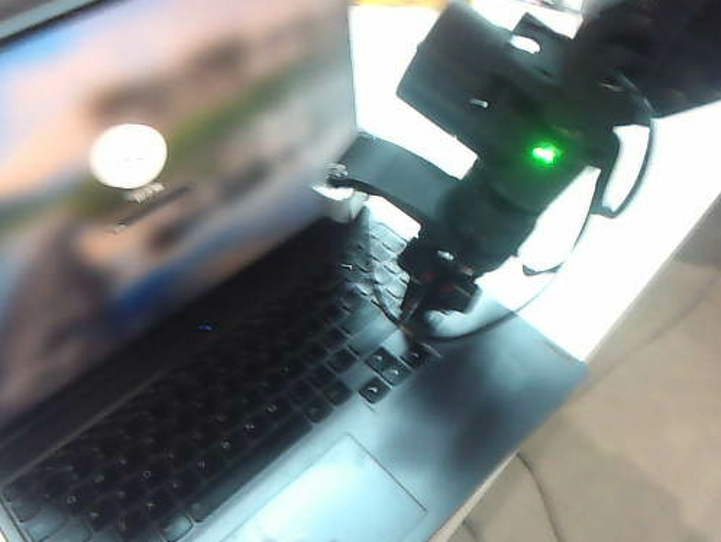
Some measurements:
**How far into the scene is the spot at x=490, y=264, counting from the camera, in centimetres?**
About 41.1 cm from the camera.

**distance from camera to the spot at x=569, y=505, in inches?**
The depth is 45.4 in.

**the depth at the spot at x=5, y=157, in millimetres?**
338 mm or so.

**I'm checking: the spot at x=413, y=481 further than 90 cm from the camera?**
no

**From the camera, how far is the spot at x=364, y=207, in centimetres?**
Approximately 58.1 cm.

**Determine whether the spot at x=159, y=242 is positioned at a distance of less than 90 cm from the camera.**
yes

